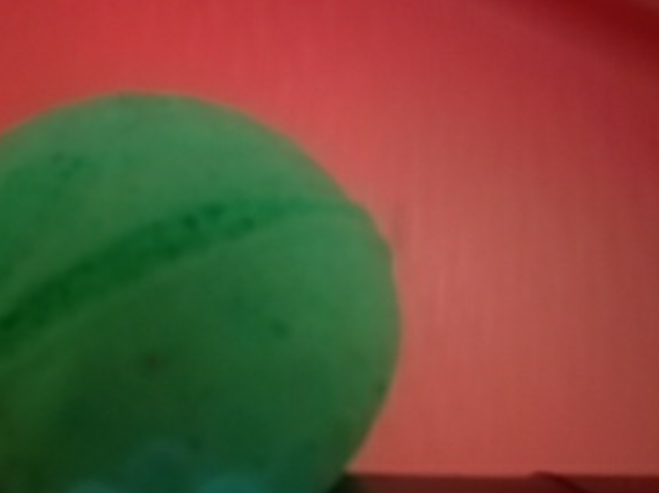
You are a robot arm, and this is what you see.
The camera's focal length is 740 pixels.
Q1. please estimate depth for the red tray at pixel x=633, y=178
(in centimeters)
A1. 22.1 centimeters

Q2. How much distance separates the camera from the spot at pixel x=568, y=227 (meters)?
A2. 0.218 meters

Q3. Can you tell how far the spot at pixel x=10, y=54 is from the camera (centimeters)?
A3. 19.8 centimeters

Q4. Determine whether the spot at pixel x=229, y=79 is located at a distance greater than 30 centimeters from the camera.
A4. no

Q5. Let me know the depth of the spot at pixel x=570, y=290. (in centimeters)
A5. 21.7 centimeters

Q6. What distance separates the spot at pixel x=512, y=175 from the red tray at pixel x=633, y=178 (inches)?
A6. 1.3 inches

